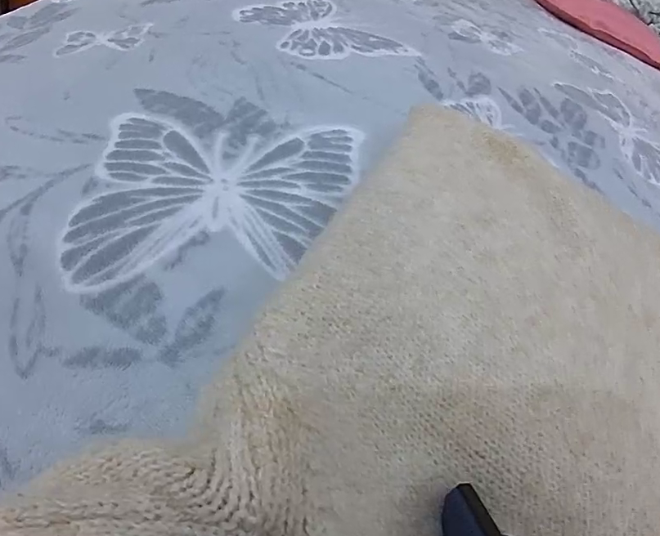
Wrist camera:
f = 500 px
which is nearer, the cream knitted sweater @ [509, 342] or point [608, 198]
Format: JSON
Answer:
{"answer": "cream knitted sweater @ [509, 342]"}
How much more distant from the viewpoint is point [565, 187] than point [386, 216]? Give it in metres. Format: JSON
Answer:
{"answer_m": 0.048}
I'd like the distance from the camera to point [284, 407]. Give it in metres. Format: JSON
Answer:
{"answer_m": 0.111}
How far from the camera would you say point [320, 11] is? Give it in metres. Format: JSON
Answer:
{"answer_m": 0.366}
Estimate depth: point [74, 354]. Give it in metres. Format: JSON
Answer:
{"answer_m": 0.130}
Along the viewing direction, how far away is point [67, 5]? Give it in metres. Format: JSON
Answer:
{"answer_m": 0.338}
